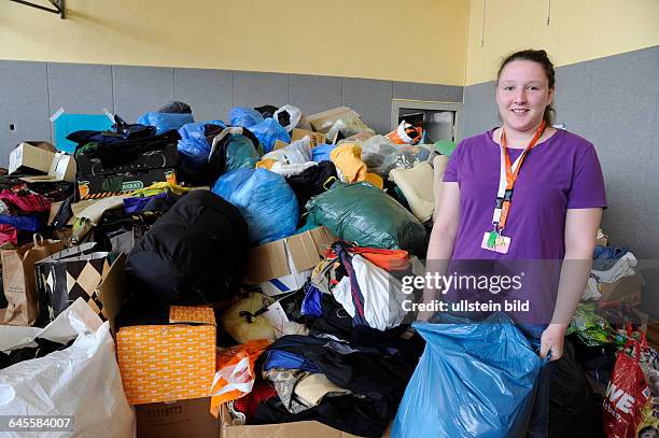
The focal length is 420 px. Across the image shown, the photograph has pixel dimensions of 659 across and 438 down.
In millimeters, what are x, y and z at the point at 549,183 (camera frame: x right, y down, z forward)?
(533, -86, 1014)

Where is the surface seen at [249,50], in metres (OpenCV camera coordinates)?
(-0.85, -1.80, 4.45)

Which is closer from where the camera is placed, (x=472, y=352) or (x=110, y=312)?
(x=472, y=352)

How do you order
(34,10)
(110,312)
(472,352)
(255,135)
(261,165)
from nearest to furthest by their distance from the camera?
(472,352) < (110,312) < (261,165) < (255,135) < (34,10)

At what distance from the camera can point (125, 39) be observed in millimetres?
4117

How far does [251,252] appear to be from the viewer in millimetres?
1958

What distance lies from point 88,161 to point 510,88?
206 centimetres

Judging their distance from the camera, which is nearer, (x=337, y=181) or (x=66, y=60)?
(x=337, y=181)

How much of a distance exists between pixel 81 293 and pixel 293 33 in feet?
12.4

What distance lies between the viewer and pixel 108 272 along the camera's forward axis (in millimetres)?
1537

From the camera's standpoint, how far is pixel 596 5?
3371 millimetres

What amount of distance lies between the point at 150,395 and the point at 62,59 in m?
3.81

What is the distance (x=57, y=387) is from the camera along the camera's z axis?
48.6 inches

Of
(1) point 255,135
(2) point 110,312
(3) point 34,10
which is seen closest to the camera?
(2) point 110,312

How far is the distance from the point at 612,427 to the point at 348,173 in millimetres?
1595

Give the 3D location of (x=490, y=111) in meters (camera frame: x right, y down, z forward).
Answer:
(1.84, -1.23, 4.80)

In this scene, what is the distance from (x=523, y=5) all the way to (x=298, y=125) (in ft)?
8.45

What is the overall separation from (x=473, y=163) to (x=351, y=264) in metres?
0.67

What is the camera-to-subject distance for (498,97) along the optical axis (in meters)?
1.11

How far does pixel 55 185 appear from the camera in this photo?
2.60 m

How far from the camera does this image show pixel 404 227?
1.88 m

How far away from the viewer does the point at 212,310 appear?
1.64 meters

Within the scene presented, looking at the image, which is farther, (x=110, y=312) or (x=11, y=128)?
(x=11, y=128)
